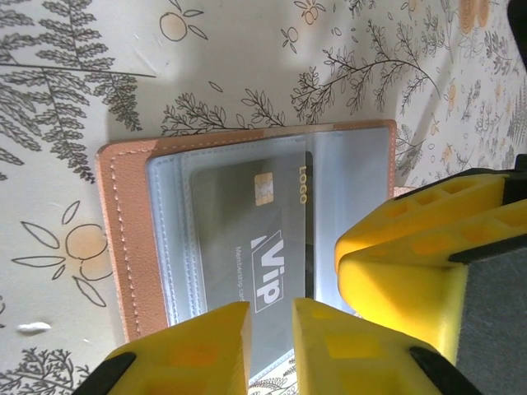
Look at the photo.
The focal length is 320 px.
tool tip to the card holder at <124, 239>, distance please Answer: 4.8 centimeters.
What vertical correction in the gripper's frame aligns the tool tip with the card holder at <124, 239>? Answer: 2.1 centimeters up.
